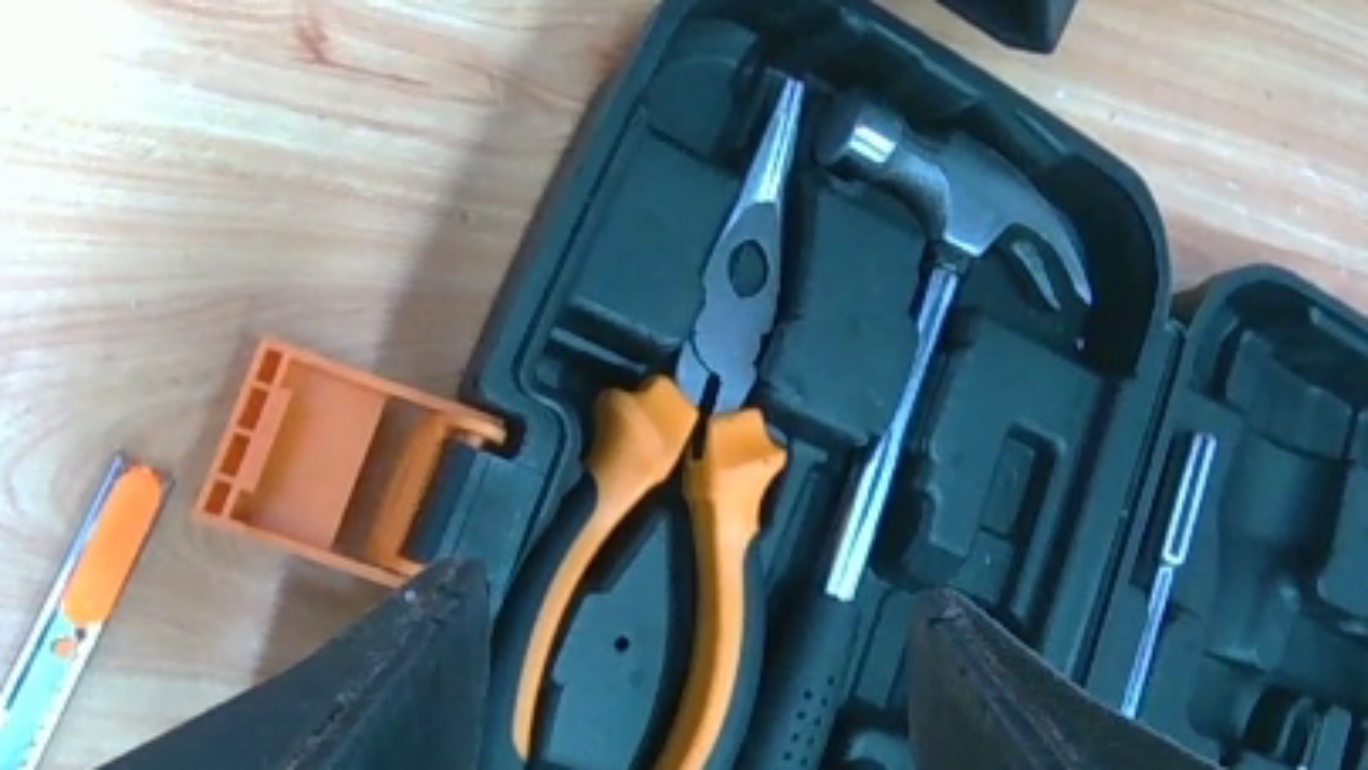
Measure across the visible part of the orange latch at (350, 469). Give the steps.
Actual span: about 3.6 cm
Endpoints: (318, 562), (382, 380)
Span in the image = sqrt((382 - 318)^2 + (562 - 380)^2) = 193 px
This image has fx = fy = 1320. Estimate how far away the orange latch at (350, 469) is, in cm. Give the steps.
Depth = focal length * actual span / span in the image = 1320 * 3.6 / 193 = 24.6 cm
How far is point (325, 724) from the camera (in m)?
0.10
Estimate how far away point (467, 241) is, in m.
0.27
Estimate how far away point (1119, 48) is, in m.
0.34
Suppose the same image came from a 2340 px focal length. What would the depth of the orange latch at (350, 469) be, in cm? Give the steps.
Depth = focal length * actual span / span in the image = 2340 * 3.6 / 193 = 43.6 cm
